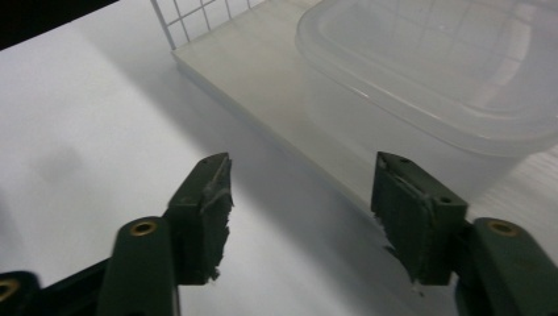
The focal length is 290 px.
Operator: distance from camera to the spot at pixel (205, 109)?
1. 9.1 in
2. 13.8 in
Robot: 1
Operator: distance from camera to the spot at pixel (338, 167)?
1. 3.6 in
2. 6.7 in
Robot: 2
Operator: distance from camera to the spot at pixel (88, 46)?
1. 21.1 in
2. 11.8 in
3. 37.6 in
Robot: 2
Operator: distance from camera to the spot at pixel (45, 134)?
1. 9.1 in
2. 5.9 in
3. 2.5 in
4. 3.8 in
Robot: 1
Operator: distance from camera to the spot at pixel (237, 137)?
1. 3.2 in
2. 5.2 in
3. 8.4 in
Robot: 3
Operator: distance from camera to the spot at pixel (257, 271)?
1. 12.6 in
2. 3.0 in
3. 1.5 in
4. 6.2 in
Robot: 4
